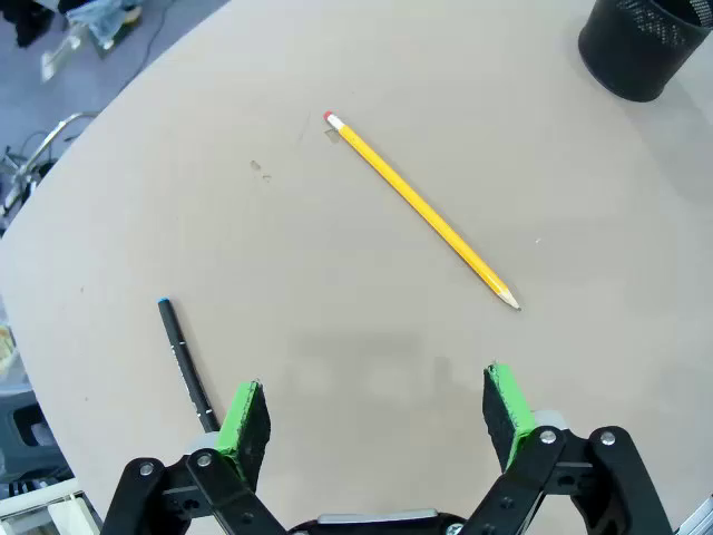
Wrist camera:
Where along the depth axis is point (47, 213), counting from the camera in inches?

12.4

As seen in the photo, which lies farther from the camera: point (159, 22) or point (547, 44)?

point (159, 22)

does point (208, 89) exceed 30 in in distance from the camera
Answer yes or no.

no

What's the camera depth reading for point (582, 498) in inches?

3.5

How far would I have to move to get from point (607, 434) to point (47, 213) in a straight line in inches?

17.7

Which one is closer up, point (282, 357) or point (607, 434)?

point (607, 434)

